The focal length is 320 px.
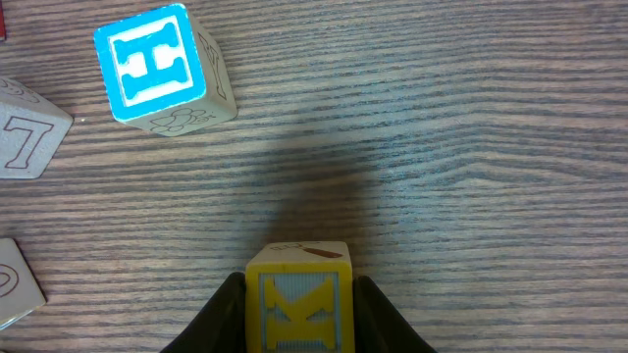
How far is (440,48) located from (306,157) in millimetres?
64

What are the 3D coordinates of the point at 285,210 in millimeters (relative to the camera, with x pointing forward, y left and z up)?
(120, 10, -13)

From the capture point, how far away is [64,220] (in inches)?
4.99

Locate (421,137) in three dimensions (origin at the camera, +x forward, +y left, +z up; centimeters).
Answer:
(11.7, -4.1, 1.4)

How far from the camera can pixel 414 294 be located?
11.5cm

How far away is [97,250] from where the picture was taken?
0.410 ft

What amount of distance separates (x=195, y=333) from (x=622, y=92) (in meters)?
0.155

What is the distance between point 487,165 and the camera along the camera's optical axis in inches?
4.52

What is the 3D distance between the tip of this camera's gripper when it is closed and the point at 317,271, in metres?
0.017

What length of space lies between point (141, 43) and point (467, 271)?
0.131 m

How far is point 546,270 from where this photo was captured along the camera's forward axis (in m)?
0.112

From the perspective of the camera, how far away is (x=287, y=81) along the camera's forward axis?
0.122m

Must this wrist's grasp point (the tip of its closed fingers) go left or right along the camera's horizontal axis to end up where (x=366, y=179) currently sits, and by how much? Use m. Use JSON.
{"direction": "right", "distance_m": 0.021}

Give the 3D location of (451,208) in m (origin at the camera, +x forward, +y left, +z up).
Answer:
(0.115, -0.051, -0.012)

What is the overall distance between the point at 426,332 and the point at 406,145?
0.068 metres

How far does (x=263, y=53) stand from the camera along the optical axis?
123 millimetres

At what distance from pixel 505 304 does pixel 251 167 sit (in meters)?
0.105

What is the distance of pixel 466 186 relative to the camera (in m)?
0.115

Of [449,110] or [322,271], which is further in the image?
[449,110]

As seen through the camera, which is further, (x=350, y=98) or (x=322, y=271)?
(x=350, y=98)

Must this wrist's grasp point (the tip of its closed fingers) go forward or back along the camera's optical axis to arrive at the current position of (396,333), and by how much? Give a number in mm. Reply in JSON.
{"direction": "back", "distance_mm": 33}

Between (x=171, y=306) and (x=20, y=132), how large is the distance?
0.082 metres

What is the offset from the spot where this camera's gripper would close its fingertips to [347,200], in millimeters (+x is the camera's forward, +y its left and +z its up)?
(23, -14, 25)

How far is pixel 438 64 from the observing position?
0.118m

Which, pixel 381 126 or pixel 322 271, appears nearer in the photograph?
pixel 322 271
